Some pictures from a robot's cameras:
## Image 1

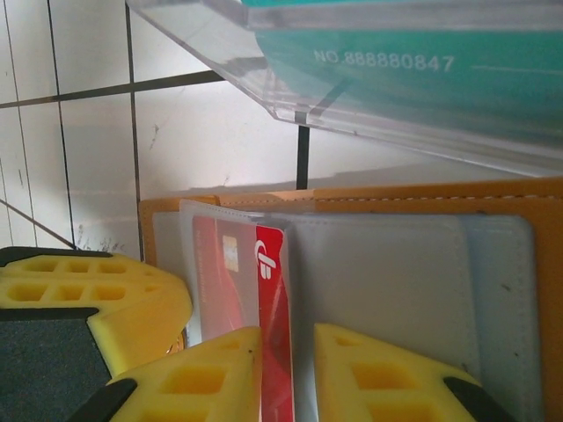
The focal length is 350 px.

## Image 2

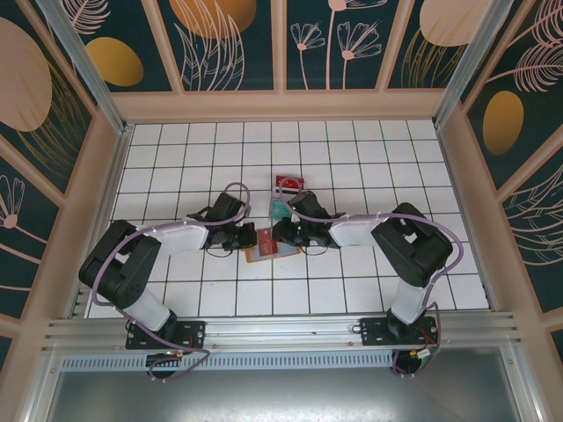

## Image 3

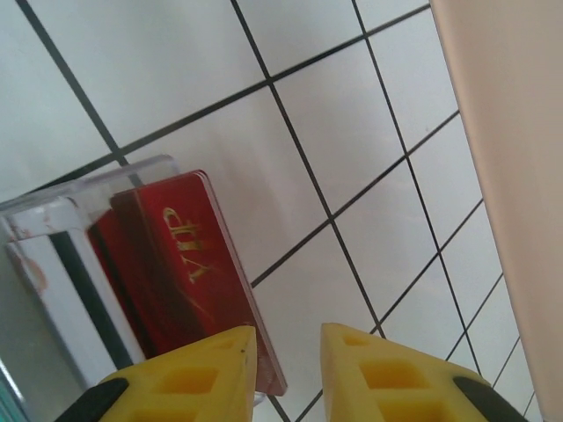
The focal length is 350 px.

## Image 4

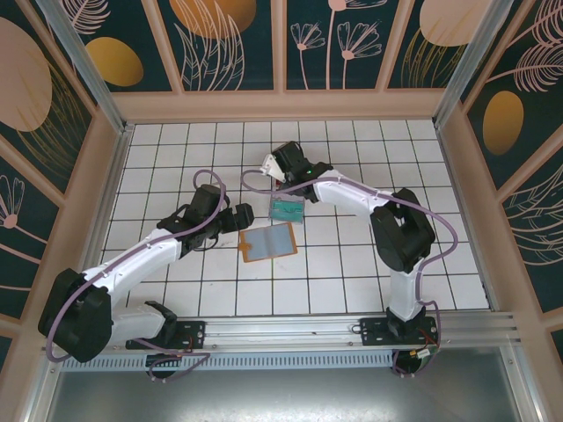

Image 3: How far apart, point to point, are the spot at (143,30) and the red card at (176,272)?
12.2 centimetres
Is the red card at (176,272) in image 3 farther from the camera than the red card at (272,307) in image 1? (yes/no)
Yes
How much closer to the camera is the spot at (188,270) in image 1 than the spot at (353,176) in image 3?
11.6 centimetres
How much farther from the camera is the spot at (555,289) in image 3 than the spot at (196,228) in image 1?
26.6 centimetres
